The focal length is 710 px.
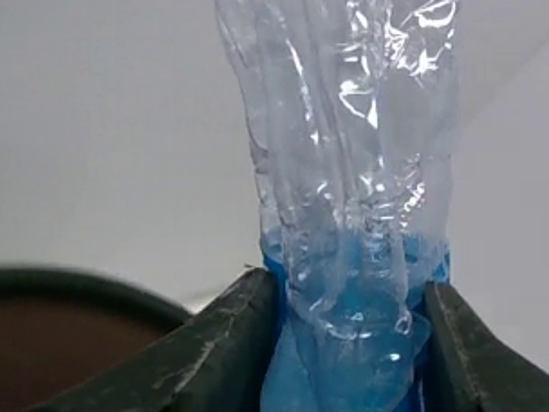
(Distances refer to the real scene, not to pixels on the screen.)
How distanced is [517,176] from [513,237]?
6.2 centimetres

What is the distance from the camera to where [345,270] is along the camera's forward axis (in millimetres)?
135

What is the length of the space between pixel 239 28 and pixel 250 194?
15.66 inches

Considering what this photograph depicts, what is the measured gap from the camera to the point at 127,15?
1.099 feet

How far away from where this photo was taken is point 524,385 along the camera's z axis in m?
0.09

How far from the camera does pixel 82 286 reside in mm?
272

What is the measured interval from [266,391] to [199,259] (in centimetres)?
46.8

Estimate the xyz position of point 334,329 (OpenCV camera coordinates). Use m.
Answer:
(0.011, 0.022, 0.126)

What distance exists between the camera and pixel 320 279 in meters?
0.13

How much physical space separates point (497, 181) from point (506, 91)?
9.0cm

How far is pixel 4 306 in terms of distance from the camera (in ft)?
0.84

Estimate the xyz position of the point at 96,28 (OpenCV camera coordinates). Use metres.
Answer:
(-0.078, -0.079, 0.331)

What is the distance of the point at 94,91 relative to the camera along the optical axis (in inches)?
14.27

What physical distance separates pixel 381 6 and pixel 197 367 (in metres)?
0.10

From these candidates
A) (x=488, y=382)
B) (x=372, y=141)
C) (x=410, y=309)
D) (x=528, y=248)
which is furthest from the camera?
(x=528, y=248)

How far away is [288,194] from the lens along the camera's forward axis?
0.15 meters

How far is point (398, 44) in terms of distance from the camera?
163 millimetres

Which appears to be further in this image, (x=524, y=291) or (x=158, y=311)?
(x=524, y=291)

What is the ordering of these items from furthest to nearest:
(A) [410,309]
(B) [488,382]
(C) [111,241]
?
1. (C) [111,241]
2. (A) [410,309]
3. (B) [488,382]

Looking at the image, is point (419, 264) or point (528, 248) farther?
point (528, 248)

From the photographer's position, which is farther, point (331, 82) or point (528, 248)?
point (528, 248)

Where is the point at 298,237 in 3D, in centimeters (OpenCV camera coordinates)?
(0.5, 0.6, 14.4)

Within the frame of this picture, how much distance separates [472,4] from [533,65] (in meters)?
0.18
